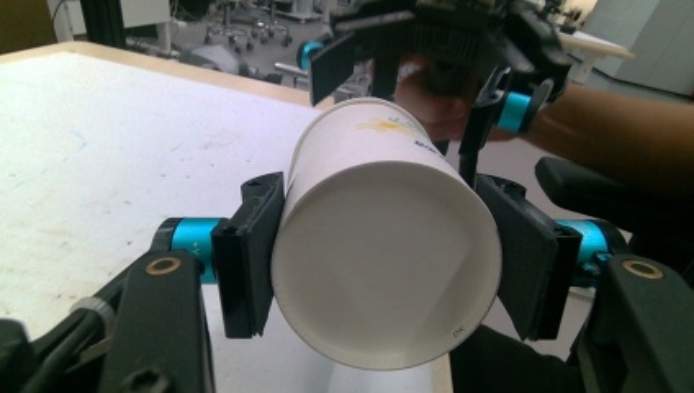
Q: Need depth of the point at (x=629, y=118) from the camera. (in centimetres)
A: The camera sees the point at (x=629, y=118) at a depth of 27.6 cm.
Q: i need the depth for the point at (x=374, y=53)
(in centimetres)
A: The range from the camera to the point at (x=374, y=53) is 19.9 cm.
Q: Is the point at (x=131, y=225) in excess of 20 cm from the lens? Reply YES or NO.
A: YES.
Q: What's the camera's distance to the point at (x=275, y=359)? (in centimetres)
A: The depth of the point at (x=275, y=359) is 18.5 cm.
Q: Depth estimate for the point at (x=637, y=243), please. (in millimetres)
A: Looking through the camera, the point at (x=637, y=243) is about 364 mm away.
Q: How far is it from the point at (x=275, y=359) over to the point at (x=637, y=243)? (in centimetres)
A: The real-world distance between the point at (x=275, y=359) and the point at (x=637, y=243) is approximately 38.4 cm.
